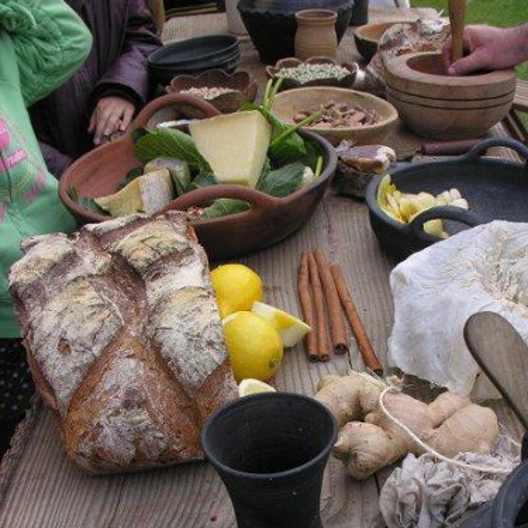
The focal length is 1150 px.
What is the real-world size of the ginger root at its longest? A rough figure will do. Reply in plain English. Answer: Roughly 16 cm at its longest.
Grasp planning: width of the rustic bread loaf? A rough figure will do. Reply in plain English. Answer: About 21 cm across.
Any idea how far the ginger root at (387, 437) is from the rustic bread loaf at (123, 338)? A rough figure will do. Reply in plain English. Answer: It comes to 24 cm.
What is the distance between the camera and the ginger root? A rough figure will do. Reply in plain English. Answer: 97 cm.
